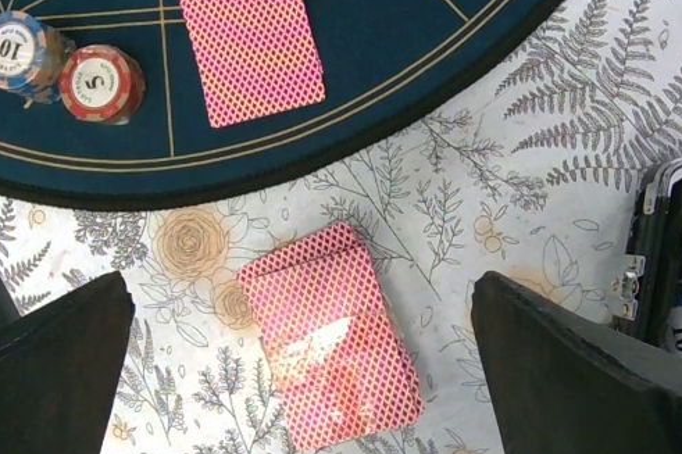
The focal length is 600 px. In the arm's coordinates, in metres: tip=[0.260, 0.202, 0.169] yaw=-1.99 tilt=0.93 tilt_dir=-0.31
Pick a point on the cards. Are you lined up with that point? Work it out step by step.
Cards: pixel (247, 24)
Going straight down, the gripper lands at: (348, 261)
Offset right in the picture: about -0.052 m
Offset up in the picture: about 0.124 m
Picture right, in the arm's axes = (cos(yaw), sin(yaw)) = (cos(-1.99), sin(-1.99)) = (-0.407, -0.913)
Picture up, in the arm's axes = (-sin(yaw), cos(yaw)) = (0.913, -0.407)
Move = offset right * picture right + offset up * picture up = -0.052 * (-0.407, -0.913) + 0.124 * (0.913, -0.407) = (0.134, -0.003) m
Target = tip + move = (0.260, 0.202) + (0.134, -0.003) = (0.394, 0.199) m
Distance to move = sqrt(0.134^2 + (-0.003)^2) = 0.134 m
Lined up (within 0.02 m)? 0.134 >= 0.02, so no
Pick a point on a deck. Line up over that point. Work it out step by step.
Deck: pixel (331, 336)
Going straight down, the gripper lands at: (348, 261)
Offset right in the picture: about -0.009 m
Offset up in the picture: about -0.037 m
Picture right, in the arm's axes = (cos(yaw), sin(yaw)) = (cos(-1.99), sin(-1.99)) = (-0.407, -0.913)
Picture up, in the arm's axes = (-sin(yaw), cos(yaw)) = (0.913, -0.407)
Move = offset right * picture right + offset up * picture up = -0.009 * (-0.407, -0.913) + (-0.037) * (0.913, -0.407) = (-0.030, 0.023) m
Target = tip + move = (0.260, 0.202) + (-0.030, 0.023) = (0.230, 0.225) m
Distance to move = sqrt((-0.030)^2 + 0.023^2) = 0.038 m
Lined up before moving (within 0.02 m)? 0.038 >= 0.02, so no
